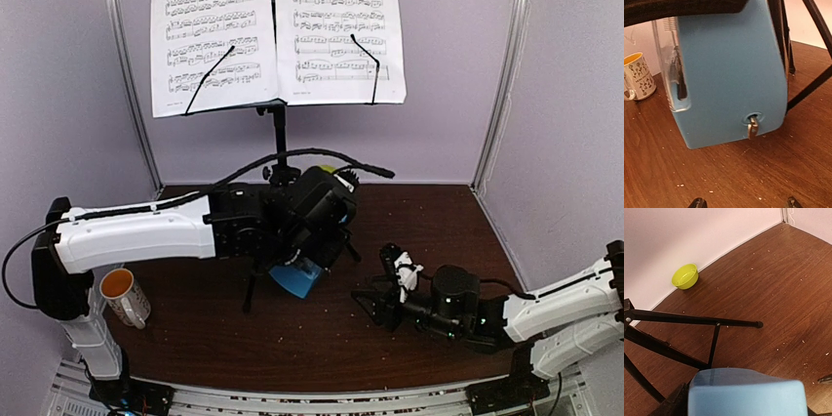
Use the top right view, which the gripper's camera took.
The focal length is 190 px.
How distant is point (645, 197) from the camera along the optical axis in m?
0.27

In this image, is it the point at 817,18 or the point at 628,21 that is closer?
the point at 628,21

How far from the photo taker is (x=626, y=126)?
43.4 cm

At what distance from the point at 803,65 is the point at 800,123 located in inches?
9.21

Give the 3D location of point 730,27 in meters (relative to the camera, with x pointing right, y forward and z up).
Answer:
(0.001, 0.107, 0.046)

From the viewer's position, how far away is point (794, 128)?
12.82 inches

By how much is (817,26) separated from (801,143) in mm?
188

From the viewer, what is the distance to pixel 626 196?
0.27 m

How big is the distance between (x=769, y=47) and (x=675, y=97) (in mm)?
74

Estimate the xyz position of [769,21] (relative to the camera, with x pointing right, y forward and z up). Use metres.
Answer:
(0.025, 0.110, 0.052)

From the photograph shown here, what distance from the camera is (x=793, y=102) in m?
0.29

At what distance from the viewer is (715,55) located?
0.381 feet

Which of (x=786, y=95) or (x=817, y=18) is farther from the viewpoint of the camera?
(x=817, y=18)

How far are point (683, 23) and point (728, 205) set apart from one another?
23.2cm

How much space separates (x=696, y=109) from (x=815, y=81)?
0.578 ft

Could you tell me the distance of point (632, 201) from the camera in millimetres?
263

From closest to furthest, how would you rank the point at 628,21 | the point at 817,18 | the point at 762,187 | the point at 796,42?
the point at 628,21, the point at 817,18, the point at 762,187, the point at 796,42

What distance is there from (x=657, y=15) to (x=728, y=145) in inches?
11.06

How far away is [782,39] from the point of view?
0.847 feet

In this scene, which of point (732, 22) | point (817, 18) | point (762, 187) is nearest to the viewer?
point (732, 22)

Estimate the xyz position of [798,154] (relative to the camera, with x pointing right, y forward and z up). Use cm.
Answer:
(11.0, 28.1, -8.0)

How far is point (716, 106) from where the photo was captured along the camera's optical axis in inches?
5.61

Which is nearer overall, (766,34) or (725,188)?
(766,34)
